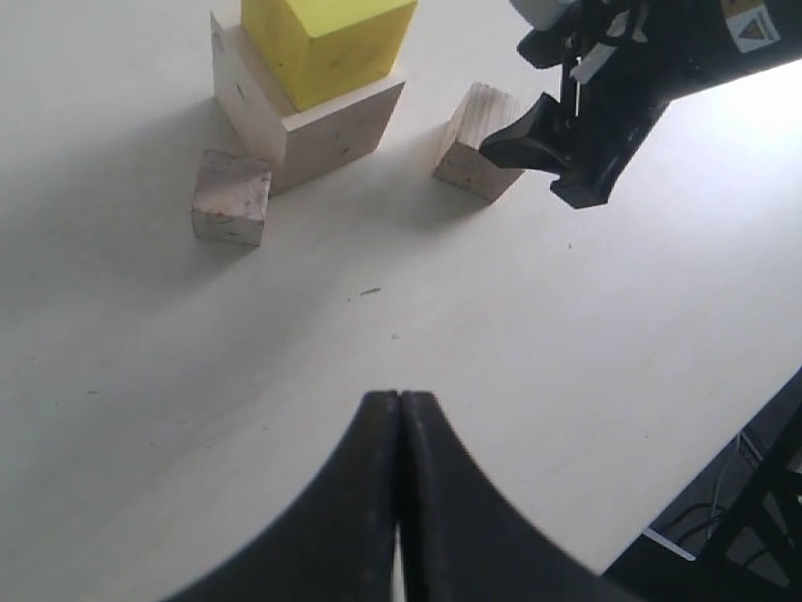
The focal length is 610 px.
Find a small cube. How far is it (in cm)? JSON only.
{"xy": [229, 206], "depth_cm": 34.1}
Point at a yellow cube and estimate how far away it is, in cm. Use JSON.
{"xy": [323, 47], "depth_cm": 28.4}
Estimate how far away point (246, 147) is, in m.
0.398
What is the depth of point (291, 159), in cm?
35.6
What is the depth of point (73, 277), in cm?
34.7
